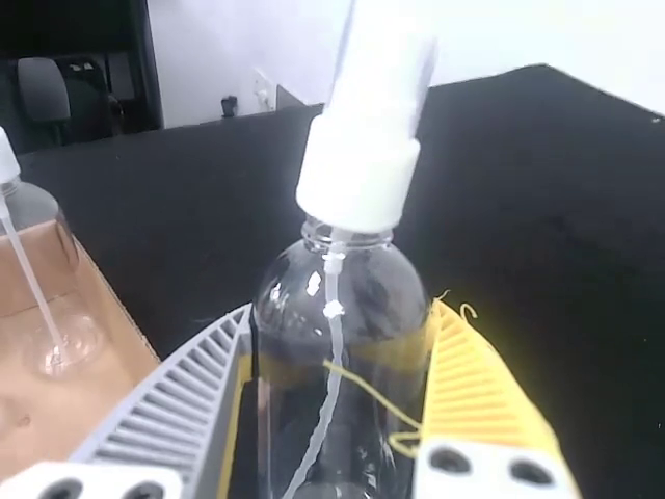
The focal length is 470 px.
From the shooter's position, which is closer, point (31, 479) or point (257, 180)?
point (31, 479)

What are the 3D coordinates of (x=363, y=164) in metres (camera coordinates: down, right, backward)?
(-0.016, 0.008, -0.092)

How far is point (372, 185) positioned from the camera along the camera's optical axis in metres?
0.094

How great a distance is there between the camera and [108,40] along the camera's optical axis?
1.436 m

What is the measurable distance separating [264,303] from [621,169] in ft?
1.851

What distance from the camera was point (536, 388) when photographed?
0.284 meters

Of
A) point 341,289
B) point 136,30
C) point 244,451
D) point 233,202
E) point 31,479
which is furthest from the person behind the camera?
point 136,30

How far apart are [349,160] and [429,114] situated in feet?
1.936

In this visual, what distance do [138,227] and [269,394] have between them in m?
0.309

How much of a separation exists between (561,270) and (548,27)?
58.3 centimetres

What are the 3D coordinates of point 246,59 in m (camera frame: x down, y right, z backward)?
(-0.626, -0.253, -1.611)

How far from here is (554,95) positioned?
74.5 centimetres

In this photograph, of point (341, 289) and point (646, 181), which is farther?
point (646, 181)

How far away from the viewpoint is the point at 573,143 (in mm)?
592

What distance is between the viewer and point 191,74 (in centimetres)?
169.4

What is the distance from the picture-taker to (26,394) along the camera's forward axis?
243 mm

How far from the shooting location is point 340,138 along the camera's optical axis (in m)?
0.092
